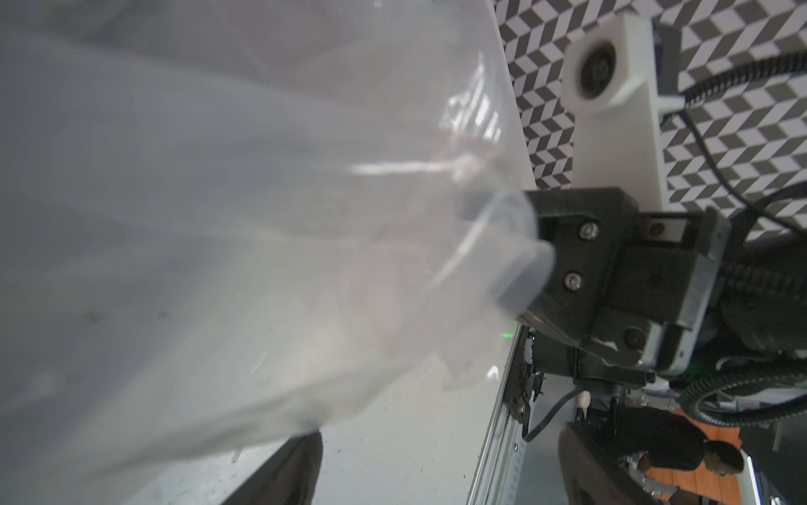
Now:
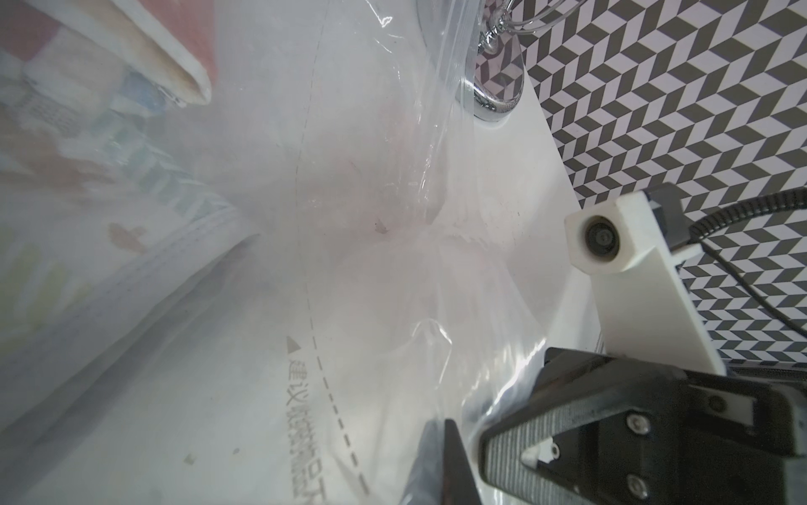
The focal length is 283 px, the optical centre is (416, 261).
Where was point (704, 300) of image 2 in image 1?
hidden
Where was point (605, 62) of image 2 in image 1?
[567, 35]
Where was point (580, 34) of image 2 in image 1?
[548, 1]
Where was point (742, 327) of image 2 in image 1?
hidden
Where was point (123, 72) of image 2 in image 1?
out of view
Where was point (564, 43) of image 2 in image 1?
[533, 6]
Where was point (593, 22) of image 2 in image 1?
out of view
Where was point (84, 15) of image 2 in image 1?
out of view
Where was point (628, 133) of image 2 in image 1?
hidden
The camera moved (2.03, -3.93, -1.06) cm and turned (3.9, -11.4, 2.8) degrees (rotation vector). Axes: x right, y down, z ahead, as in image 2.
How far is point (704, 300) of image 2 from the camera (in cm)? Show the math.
Same point in image 1: hidden, so can't triangulate
Depth ≈ 51.6 cm
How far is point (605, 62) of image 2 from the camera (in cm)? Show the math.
Same point in image 1: (567, 35)
Lens distortion: small, but non-square pixels can throw off triangulation
Depth ≈ 38.9 cm
